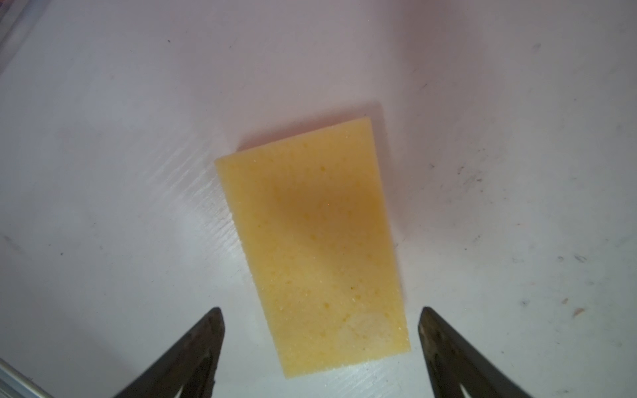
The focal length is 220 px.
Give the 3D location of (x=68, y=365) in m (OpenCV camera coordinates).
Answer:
(-0.158, 0.100, 0.139)

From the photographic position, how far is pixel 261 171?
0.094 m

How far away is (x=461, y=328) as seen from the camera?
5.43 inches

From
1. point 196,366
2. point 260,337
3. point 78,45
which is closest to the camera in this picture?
point 196,366

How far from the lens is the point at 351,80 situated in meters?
0.106

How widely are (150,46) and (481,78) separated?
0.511ft

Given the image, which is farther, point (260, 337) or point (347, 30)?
point (260, 337)

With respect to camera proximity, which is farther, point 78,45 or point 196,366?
point 78,45

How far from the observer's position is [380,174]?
0.117 metres

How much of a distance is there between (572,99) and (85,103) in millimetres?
236

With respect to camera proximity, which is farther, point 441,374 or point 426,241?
point 426,241

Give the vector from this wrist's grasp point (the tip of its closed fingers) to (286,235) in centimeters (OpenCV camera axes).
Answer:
(-1.5, -3.4, 0.5)

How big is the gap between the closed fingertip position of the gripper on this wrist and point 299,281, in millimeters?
19

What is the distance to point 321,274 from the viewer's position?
0.341 feet

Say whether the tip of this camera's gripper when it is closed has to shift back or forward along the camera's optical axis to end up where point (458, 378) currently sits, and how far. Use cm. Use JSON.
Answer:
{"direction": "back", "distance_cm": 2.5}

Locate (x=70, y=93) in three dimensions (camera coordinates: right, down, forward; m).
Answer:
(-0.118, -0.045, 0.105)

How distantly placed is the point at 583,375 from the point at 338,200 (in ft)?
0.675

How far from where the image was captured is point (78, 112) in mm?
107

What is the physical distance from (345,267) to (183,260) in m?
0.091

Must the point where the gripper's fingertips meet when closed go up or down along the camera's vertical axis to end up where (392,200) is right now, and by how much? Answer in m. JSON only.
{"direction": "up", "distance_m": 0.048}

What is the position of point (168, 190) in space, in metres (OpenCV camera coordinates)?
(-0.079, -0.002, 0.115)

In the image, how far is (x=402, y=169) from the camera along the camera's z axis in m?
0.116

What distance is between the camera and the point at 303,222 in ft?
0.324

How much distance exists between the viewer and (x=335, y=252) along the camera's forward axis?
10.2 cm

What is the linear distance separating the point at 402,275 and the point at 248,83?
12.7cm

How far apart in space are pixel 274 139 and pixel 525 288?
0.544 feet

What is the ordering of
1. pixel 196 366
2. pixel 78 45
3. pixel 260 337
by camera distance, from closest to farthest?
pixel 196 366 → pixel 78 45 → pixel 260 337
